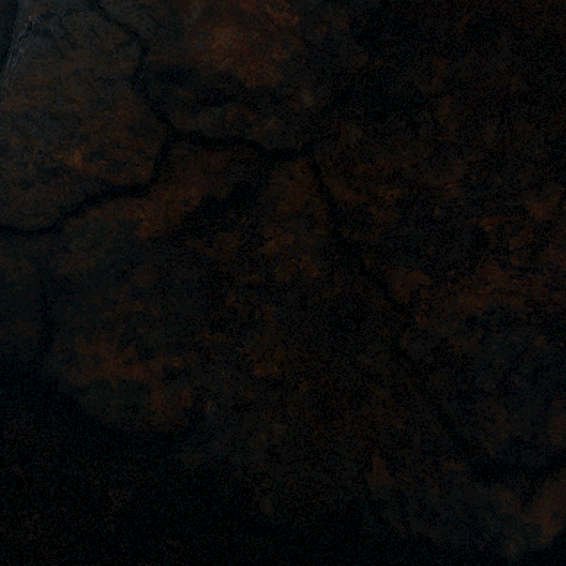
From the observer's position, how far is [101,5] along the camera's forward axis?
376 cm

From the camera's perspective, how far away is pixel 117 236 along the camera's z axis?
12.8 ft

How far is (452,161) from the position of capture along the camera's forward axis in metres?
3.84

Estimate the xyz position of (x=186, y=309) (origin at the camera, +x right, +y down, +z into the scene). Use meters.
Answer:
(-0.83, 0.22, 3.89)

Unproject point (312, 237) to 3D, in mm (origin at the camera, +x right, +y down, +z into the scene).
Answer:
(216, -358, 3724)

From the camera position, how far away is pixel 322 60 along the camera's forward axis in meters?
3.86

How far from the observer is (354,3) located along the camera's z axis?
3725 mm

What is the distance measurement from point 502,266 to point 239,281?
7.14 ft

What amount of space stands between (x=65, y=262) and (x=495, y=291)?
144 inches

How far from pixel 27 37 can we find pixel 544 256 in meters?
4.77

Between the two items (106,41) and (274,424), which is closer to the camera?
(274,424)

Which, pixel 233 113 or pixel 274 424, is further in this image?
pixel 233 113

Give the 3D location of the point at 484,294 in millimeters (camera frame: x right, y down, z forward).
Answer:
(1676, 98, 4096)

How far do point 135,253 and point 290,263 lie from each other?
1.35 m

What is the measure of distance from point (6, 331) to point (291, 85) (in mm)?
3027

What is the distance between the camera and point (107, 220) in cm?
387

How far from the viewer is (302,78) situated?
153 inches

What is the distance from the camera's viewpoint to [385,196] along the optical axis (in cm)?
390

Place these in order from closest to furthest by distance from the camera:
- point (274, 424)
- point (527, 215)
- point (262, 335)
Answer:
point (274, 424) → point (262, 335) → point (527, 215)

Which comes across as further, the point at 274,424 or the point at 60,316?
the point at 60,316

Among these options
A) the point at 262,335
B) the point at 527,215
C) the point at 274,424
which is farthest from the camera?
the point at 527,215

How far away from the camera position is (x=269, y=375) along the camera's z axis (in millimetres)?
3425

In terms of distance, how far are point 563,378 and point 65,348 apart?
13.5 feet
